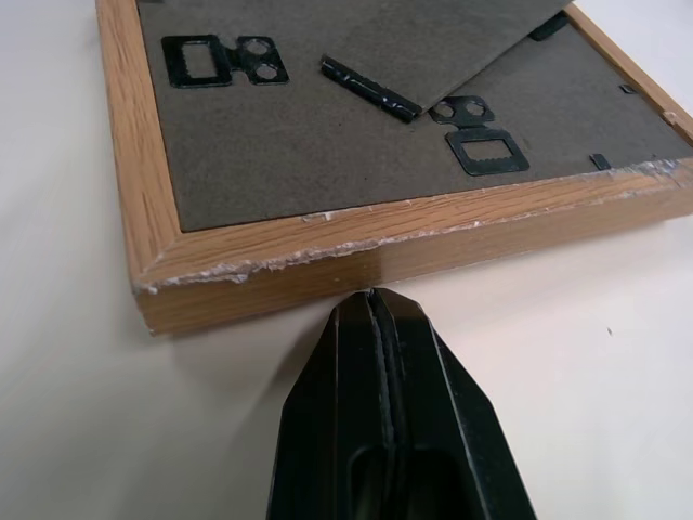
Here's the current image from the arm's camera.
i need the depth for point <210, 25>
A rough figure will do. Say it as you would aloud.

Twelve centimetres.

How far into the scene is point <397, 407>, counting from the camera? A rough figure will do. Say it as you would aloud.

Six centimetres.

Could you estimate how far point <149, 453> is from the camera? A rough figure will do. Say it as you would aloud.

Eight centimetres.

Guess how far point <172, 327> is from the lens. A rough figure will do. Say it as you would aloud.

Eight centimetres.

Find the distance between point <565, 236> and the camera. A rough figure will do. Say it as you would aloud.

Twelve centimetres.

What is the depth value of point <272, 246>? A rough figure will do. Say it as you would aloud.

Eight centimetres.

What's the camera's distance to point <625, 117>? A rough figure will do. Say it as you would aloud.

Thirteen centimetres.

